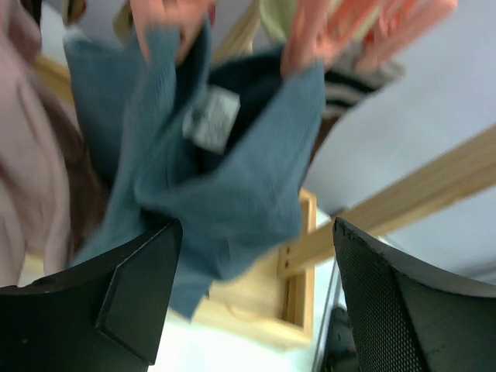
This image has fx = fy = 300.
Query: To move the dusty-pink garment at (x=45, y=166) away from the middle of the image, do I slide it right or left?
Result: left
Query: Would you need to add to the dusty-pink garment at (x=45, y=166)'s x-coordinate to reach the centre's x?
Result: yes
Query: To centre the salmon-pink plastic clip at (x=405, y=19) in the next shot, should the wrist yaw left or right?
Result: right
